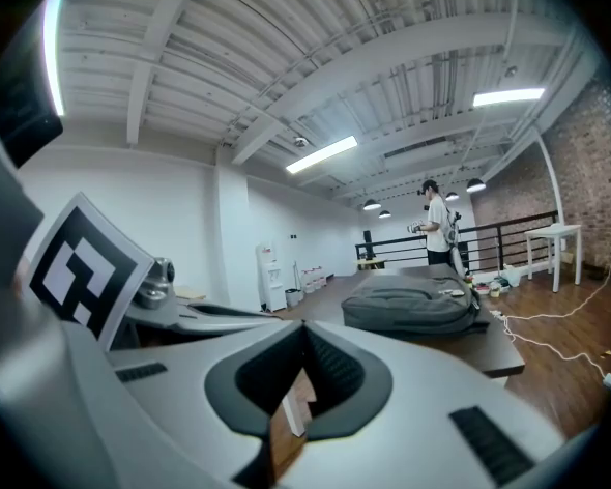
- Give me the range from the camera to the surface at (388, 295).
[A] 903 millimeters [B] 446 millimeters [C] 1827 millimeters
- B
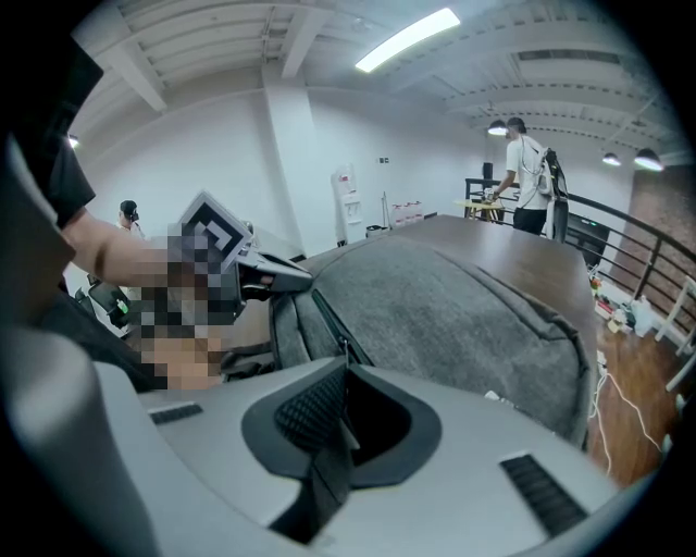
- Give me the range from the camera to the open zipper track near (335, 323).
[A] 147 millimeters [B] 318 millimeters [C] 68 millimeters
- A
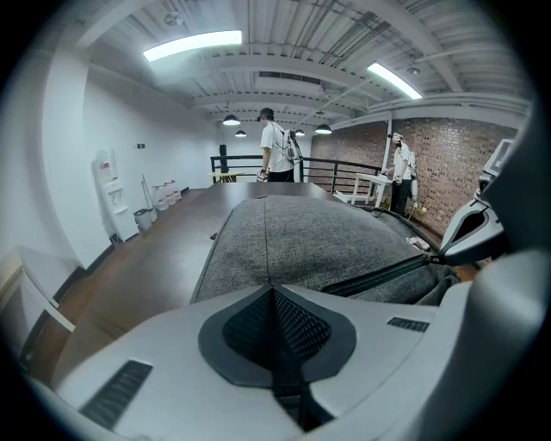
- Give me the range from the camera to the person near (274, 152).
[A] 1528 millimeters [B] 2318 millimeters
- A
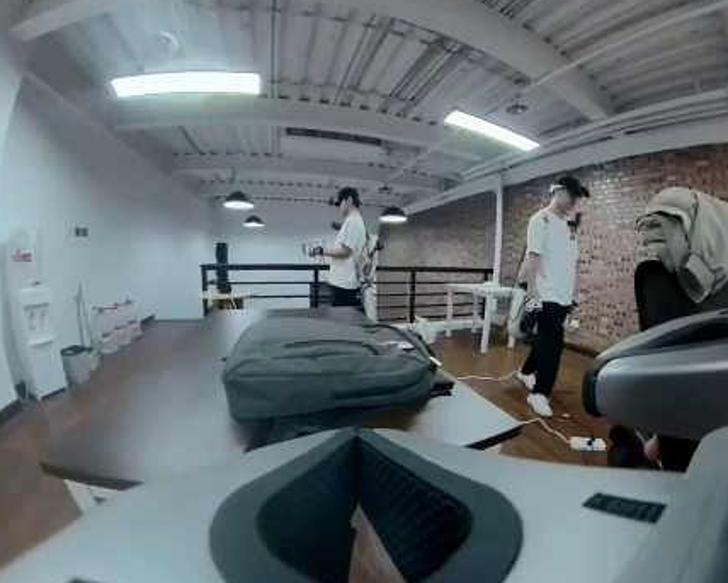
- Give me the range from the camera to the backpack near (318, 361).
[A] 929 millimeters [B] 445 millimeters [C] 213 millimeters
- B
